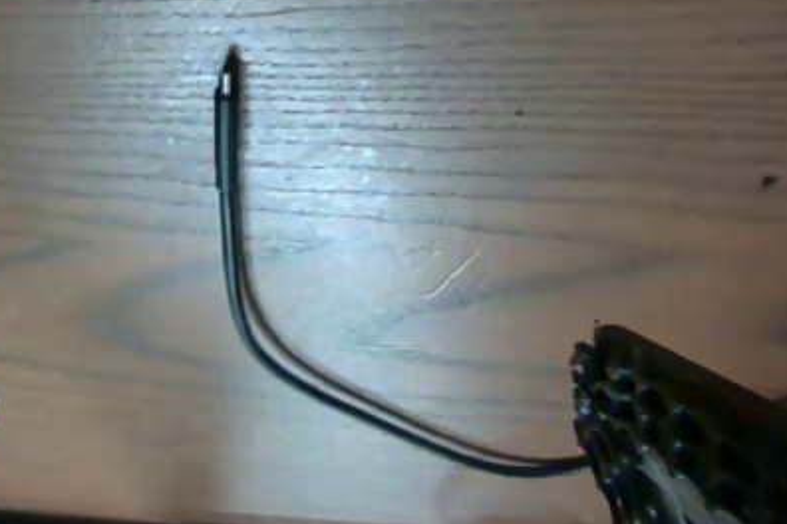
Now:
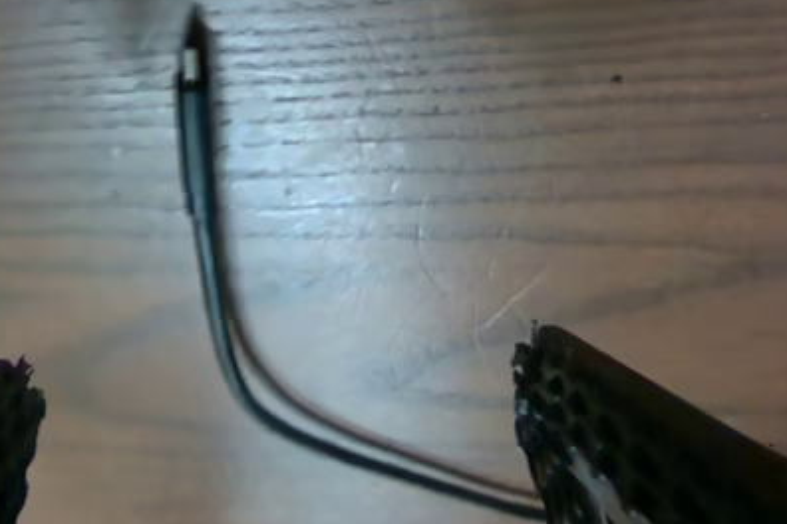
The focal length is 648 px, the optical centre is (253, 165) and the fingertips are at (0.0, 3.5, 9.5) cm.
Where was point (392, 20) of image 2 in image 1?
[365, 62]
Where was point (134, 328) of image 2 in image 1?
[167, 276]
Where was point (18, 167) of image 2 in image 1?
[97, 147]
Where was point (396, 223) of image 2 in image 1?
[366, 208]
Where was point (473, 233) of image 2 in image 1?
[423, 219]
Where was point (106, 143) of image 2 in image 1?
[163, 134]
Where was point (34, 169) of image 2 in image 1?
[106, 149]
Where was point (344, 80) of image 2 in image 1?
[331, 101]
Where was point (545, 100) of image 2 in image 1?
[472, 124]
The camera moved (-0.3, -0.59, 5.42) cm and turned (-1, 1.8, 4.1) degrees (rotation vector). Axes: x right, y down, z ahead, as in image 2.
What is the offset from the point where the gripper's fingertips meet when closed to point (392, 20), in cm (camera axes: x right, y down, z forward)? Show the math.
Match in image 1: (365, 62)
Lens distortion: small
Corrected for the turn = (365, 62) rotated by (1, -1.8, -4.1) degrees = (336, 44)
Disparity in x = 336 - 392 = -56 px
Pixels from centre = 336 - 253 = 83 px
Depth = (focal length * move right - pixels from centre * move ahead) / disparity = (648 * (-0.3) - 83 * 5.42) / (-56) = (-194.4 - 449.86) / (-56) = -644.26 / (-56) = 11.5 cm
Right of the camera = (x - centre x) * depth / focal length = (392 - 253) * 11.5 / 648 = 2.5 cm
Down from the camera = (y - centre y) * depth / focal length = (20 - 165) * 11.5 / 648 = -2.6 cm
From the fingertips = (right, down, depth) - fingertips = (2.5, -2.6, 11.5) - (0.0, 3.5, 9.5) = (2.5, -6.1, 2.0) cm
Is that point where the fingertips would close? no
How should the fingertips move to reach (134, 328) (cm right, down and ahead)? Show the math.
Match in image 1: (167, 276)
Lens distortion: small
Corrected for the turn = (167, 276) rotated by (1, -1.8, -4.1) degrees = (154, 271)
Disparity in y = 271 - 328 = -57 px
Pixels from centre = 271 - 165 = 106 px
Depth = (focal length * move down - pixels from centre * move ahead) / disparity = (648 * (-0.59) - 106 * 5.42) / (-57) = (-382.32 - 574.52) / (-57) = -956.84 / (-57) = 16.8 cm
Right of the camera = (x - centre x) * depth / focal length = (134 - 253) * 16.8 / 648 = -3.1 cm
Down from the camera = (y - centre y) * depth / focal length = (328 - 165) * 16.8 / 648 = 4.2 cm
From the fingertips = (right, down, depth) - fingertips = (-3.1, 4.2, 16.8) - (0.0, 3.5, 9.5) = (-3.1, 0.7, 7.3) cm
Is that point where the fingertips would close? no
